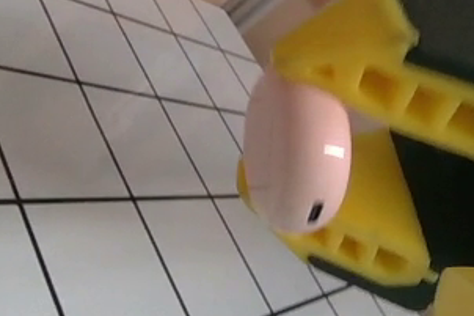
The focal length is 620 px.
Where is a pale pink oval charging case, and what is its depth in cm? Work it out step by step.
Location: (295, 156)
Endpoints: (297, 84), (297, 231)
Span in the image = 231 - 84 = 147 px
Real span ~ 4.1 cm
Depth = focal length * real span / span in the image = 620 * 4.1 / 147 = 17.3 cm
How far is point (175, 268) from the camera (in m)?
0.41
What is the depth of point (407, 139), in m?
0.23
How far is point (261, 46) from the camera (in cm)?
91.8
